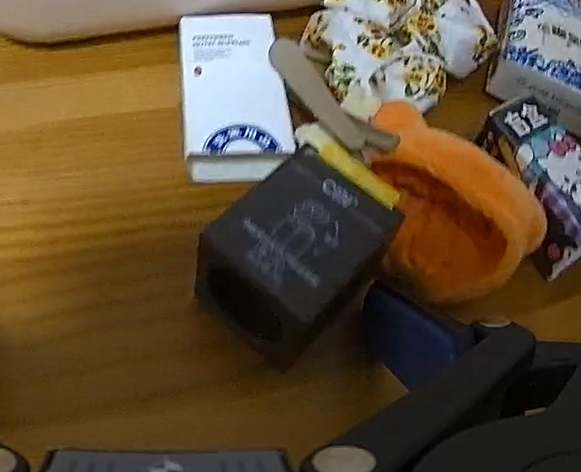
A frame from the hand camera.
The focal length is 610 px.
How much farther away does pixel column 229, row 347 sit than pixel column 420, row 420 (centimeters)? No need to be exact. Number only.
=> 8
Is pixel column 281, row 288 located more distant from the camera compared to pixel column 417, row 88?
=> No.
Pixel column 373, row 152 is how far from pixel column 420, row 420 (centimeters)? No need to be exact. Number only.
=> 10
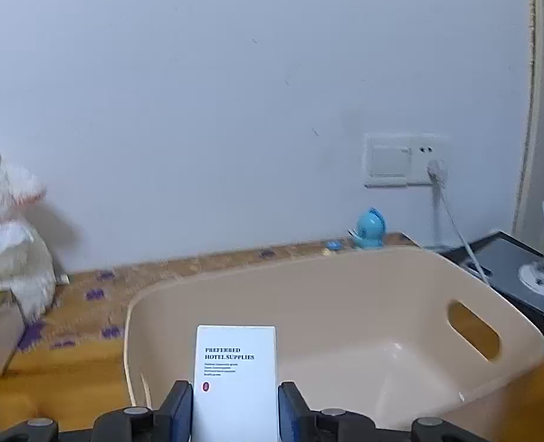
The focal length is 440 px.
Is pixel column 367, row 210 located more distant from the camera compared to pixel column 103, row 179?
=> Yes.
Pixel column 103, row 179 is how far from pixel column 201, row 88 (centimeters)? No need to be exact. Number only.
=> 19
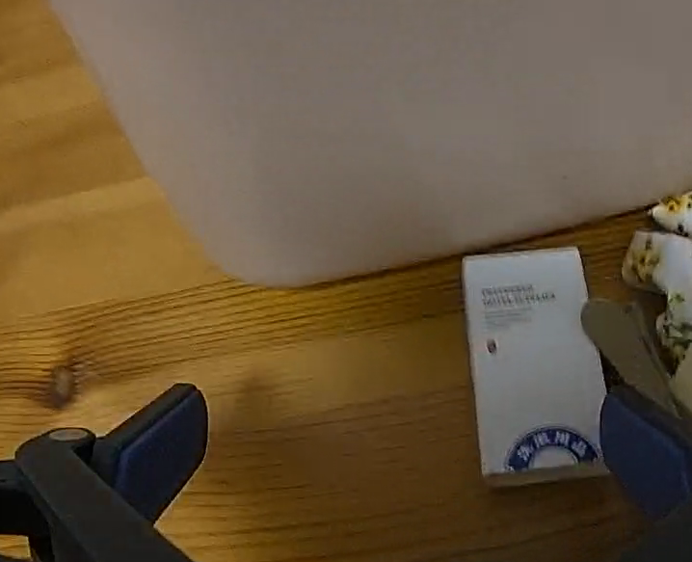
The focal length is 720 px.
Is pixel column 16, row 293 located more distant from the camera compared to pixel column 396, row 77?
=> Yes.
Pixel column 626, row 11 is how far from pixel column 530, row 448 (centimeters)? No need to be exact. Number only.
=> 10
